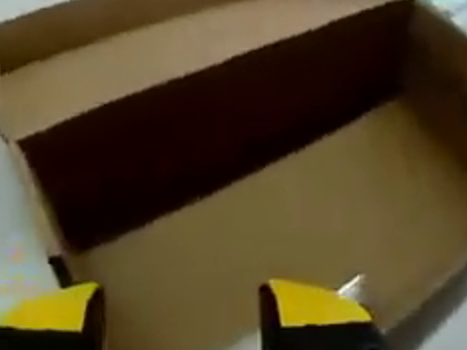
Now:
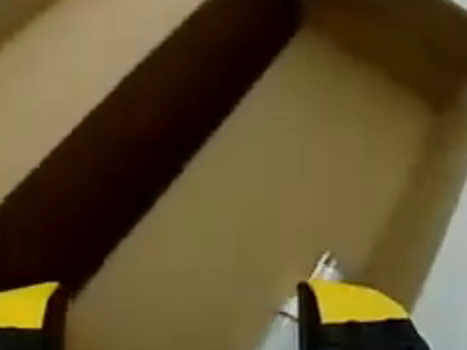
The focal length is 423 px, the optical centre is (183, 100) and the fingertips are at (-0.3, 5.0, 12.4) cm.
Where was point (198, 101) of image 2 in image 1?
[287, 118]
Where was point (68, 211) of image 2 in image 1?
[146, 154]
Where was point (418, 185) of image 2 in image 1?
[454, 248]
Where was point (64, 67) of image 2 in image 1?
[194, 43]
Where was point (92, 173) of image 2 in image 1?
[180, 130]
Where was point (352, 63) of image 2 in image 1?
[428, 138]
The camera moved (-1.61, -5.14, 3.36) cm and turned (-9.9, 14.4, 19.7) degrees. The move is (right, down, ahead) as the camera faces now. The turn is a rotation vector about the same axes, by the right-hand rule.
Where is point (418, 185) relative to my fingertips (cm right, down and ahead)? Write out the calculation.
In image 1: (454, 248)
Lens distortion: large, but it has little effect on this depth
Without the rotation = (454, 248) rotated by (9.9, -14.4, -19.7) degrees = (336, 90)
Shift in y = 90 - 185 = -95 px
Pixels from centre = 90 - 100 = -10 px
Depth = (focal length · move down - pixels from centre · move ahead) / shift = (423 · (-5.14) - (-10) · 3.36) / (-95) = (-2174.22 - (-33.6)) / (-95) = -2140.62 / (-95) = 22.5 cm
Right of the camera ≈ 14.3 cm
Down from the camera ≈ 5.1 cm
From the fingertips = (right, down, depth) - fingertips = (14.3, 5.1, 22.5) - (-0.3, 5.0, 12.4) = (14.6, 0.1, 10.1) cm
Would closing now pinch that exact spot? no
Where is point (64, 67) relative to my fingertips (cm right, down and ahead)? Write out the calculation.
In image 1: (194, 43)
Lens distortion: small
Without the rotation = (194, 43) rotated by (9.9, -14.4, -19.7) degrees = (51, -17)
Shift in y = -17 - 67 = -84 px
Pixels from centre = -17 - 100 = -117 px
Depth = (focal length · move down - pixels from centre · move ahead) / shift = (423 · (-5.14) - (-117) · 3.36) / (-84) = (-2174.22 - (-393.12)) / (-84) = -1781.1 / (-84) = 21.2 cm
Right of the camera = (x - centre x) · depth / focal length = (64 - 183) · 21.2 / 423 = -6.0 cm
Down from the camera = (y - centre y) · depth / focal length = (67 - 100) · 21.2 / 423 = -1.7 cm
From the fingertips = (right, down, depth) - fingertips = (-6.0, -1.7, 21.2) - (-0.3, 5.0, 12.4) = (-5.7, -6.7, 8.8) cm
Would closing now pinch that exact spot? no
